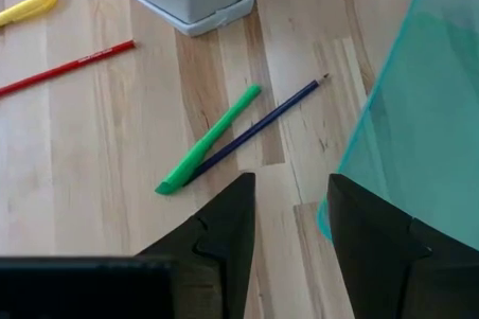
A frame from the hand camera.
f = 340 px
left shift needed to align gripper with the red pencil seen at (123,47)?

yes

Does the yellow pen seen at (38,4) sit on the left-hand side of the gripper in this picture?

yes

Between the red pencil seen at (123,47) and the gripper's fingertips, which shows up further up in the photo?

the red pencil seen at (123,47)

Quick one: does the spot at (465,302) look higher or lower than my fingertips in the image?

lower

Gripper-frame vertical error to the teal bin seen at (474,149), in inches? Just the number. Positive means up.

-2.7

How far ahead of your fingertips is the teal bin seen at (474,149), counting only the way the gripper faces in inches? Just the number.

7.7

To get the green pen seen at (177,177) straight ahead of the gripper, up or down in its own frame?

down

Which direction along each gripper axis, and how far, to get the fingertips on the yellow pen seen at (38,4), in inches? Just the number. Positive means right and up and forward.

[-9.9, 2.3, 11.2]

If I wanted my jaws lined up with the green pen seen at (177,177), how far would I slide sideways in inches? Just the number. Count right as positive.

-3.6

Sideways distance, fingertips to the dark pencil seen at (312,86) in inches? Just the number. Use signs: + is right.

1.3

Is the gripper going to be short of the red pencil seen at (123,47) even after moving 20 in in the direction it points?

no

